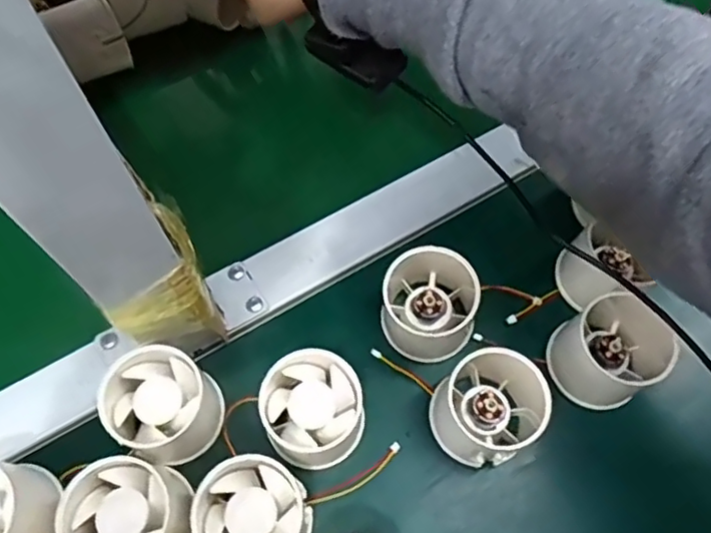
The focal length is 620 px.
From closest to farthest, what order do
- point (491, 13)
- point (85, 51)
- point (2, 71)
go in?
point (2, 71), point (491, 13), point (85, 51)

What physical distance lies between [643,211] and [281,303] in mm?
210

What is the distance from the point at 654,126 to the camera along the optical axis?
0.245 metres

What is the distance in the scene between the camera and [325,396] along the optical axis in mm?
323

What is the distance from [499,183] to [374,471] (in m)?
0.182

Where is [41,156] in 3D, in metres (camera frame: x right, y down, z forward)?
(-0.096, -0.034, 0.188)

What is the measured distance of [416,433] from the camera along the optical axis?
35.0cm

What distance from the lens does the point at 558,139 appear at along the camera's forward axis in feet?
0.941

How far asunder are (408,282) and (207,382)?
0.132 metres

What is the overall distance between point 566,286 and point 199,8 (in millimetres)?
330

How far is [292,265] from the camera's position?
392mm

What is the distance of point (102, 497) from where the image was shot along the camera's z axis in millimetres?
300

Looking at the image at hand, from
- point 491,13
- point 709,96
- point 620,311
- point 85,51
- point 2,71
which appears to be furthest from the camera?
point 85,51

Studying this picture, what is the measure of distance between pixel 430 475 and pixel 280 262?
0.514 ft

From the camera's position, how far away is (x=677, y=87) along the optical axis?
0.240 metres

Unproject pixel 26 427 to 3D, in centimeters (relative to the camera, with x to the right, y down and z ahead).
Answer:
(-19.1, 9.3, 35.7)

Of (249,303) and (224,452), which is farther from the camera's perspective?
(249,303)

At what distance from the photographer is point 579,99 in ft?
0.878

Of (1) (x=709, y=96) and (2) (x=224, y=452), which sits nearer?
(1) (x=709, y=96)

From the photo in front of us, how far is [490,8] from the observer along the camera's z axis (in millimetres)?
287

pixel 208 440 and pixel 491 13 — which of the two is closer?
pixel 491 13

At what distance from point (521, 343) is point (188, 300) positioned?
19.6 cm

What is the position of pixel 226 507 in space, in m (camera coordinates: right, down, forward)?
(-0.062, 0.116, 0.297)
